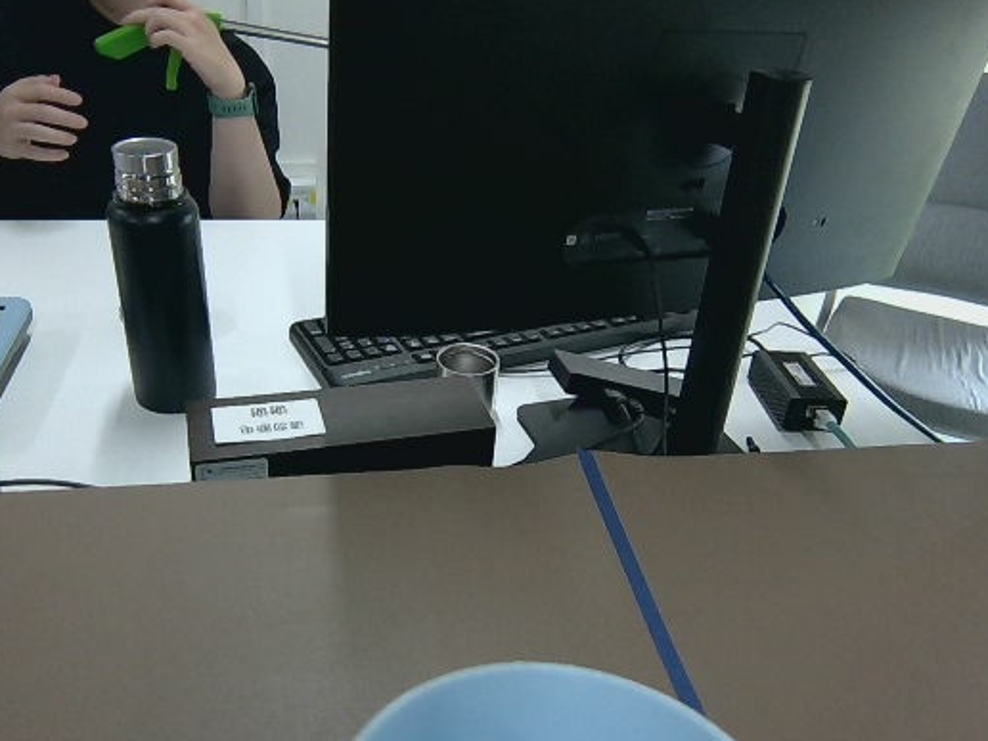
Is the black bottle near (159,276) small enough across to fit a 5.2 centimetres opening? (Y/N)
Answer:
N.
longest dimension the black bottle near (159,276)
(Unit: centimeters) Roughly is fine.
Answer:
23 centimetres.
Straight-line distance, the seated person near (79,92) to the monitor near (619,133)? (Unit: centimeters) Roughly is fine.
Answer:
88 centimetres.
